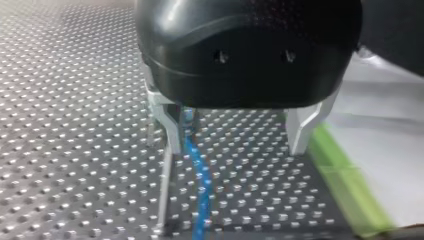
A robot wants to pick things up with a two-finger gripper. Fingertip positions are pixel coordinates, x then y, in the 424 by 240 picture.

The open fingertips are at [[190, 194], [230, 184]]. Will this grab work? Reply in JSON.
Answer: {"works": false, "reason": "misses"}

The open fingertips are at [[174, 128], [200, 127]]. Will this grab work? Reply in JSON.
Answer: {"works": false, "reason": "misses"}

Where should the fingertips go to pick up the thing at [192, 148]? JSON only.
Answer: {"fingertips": [[180, 159], [209, 157]]}

